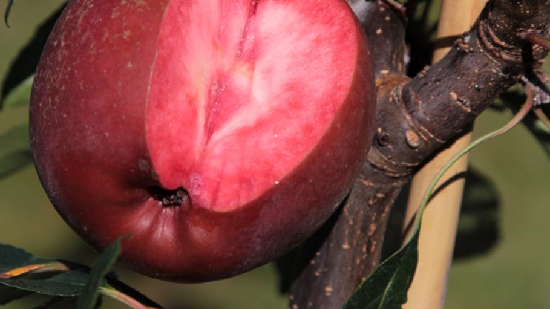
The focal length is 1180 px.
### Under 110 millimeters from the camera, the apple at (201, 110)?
No

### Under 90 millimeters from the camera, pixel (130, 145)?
No

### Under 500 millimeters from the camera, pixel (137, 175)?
Yes

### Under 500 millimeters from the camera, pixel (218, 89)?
Yes

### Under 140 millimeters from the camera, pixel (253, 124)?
No

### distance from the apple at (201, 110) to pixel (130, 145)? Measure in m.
0.018

